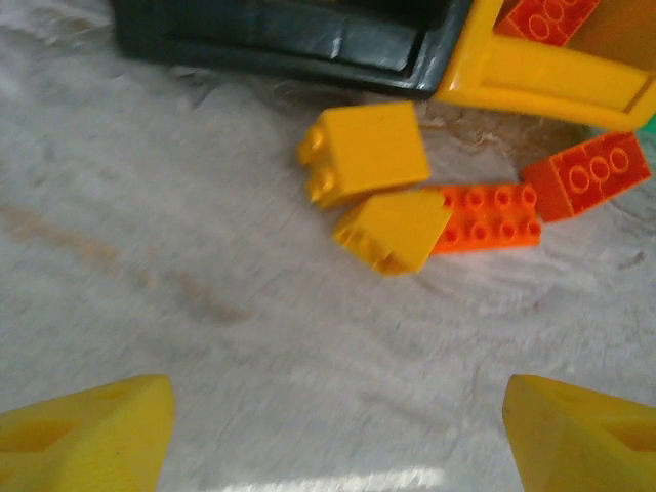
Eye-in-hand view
To line the gripper up with the black bin at pixel 288,42 in its own frame, it must move 7.6 centimeters up.
Depth-wise, along the approach, the orange lego at pixel 491,215 lies in front of the fingers by 11.2 centimeters.
Aligning the claw with the orange lego at pixel 491,215 in the tool frame takes 7.3 centimeters to the right and 0.2 centimeters up.
The fingertips would draw level with the black bin at pixel 288,42 after a forward move of 9.2 centimeters.
